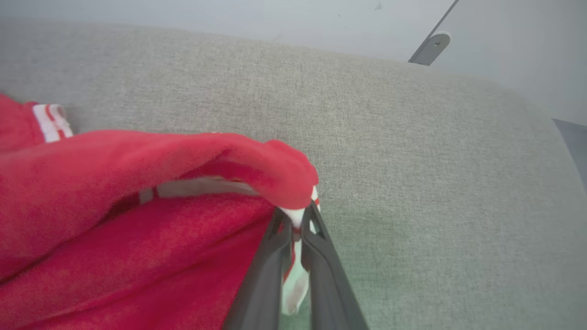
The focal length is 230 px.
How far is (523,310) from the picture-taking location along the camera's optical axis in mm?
159

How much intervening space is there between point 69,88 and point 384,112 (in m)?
0.24

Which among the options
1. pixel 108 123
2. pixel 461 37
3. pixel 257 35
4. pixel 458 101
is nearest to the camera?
pixel 108 123

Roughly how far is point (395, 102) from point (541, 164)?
175mm

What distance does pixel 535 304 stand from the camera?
6.45 inches

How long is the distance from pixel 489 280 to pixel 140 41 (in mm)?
333

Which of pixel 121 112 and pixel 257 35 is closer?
pixel 121 112

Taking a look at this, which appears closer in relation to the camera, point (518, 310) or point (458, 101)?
point (518, 310)

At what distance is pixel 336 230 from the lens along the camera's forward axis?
148 mm

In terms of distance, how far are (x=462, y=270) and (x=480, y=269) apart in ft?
0.06

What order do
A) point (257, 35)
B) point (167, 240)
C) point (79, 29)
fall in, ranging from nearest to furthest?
point (167, 240) < point (79, 29) < point (257, 35)

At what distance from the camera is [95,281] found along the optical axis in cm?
9.9

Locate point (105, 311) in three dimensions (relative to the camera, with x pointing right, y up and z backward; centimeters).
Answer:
(-8.8, -7.0, -10.2)

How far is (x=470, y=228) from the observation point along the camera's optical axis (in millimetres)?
174

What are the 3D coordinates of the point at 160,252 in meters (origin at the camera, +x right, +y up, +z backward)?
(-0.064, -0.043, -0.109)

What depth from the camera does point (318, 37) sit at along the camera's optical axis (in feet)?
1.16

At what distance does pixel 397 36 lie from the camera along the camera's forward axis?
1.169 ft

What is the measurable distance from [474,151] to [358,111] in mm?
119

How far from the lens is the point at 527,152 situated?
227 millimetres

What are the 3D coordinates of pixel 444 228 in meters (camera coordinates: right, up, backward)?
(0.113, -0.049, -0.168)

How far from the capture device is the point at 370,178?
16.9 cm

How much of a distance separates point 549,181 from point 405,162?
177 mm

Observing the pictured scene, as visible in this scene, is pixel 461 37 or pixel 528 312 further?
pixel 461 37
